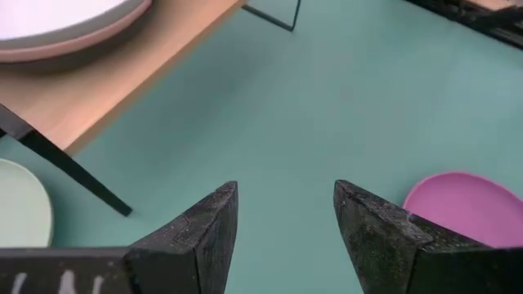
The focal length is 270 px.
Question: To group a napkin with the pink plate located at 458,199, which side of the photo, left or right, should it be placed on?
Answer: right

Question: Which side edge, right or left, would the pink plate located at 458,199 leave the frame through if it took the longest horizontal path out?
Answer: left

